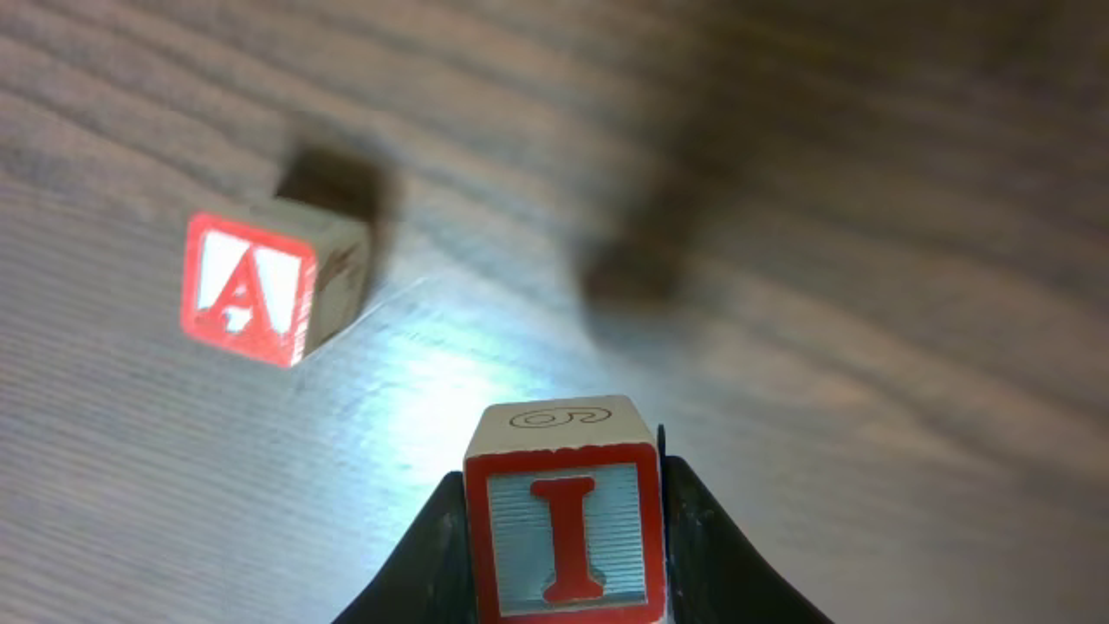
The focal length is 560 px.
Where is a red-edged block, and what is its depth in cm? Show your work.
Pixel: (564, 500)
Endpoints: (469, 520), (661, 507)
Size in pixels = √((661 − 469)² + (520 − 507)²) = 192 px
Physical size ≈ 2.9 cm
Depth = focal length × physical size ÷ size in pixels = 560 × 2.9 ÷ 192 = 8.5 cm
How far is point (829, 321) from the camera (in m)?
0.142
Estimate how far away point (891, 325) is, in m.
0.140
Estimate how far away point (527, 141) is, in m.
0.138
